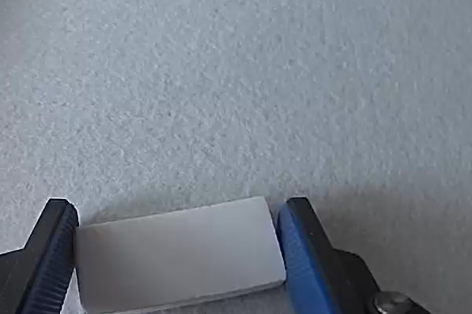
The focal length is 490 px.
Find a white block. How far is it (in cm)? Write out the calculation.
Pixel: (194, 256)
Opposite edges: (77, 275), (277, 241)
Size in pixels = sqrt((277 - 77)**2 + (275 - 241)**2) = 203 px
True size ~ 4.8 cm
Distance from the camera = focal length * true size / size in pixels = 490 * 4.8 / 203 = 11.6 cm
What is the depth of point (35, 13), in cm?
17.5
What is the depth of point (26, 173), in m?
0.136
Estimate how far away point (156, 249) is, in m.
0.109
